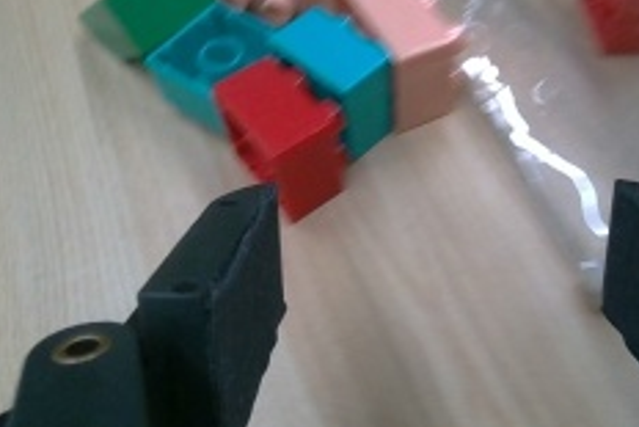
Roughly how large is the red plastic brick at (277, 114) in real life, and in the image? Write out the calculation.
Actual size ≈ 4.2 cm
Endpoints: (247, 70), (332, 196)
Size in pixels = √((332 − 247)² + (196 − 70)²) = 152 px
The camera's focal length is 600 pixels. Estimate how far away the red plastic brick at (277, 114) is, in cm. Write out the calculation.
Depth = focal length × actual size / size in pixels = 600 × 4.2 / 152 = 16.6 cm
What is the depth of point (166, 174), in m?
0.183
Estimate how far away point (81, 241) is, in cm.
17.1
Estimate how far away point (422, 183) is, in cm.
18.0
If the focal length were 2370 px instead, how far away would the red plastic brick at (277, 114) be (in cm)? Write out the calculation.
Depth = focal length × actual size / size in pixels = 2370 × 4.2 / 152 = 65.5 cm
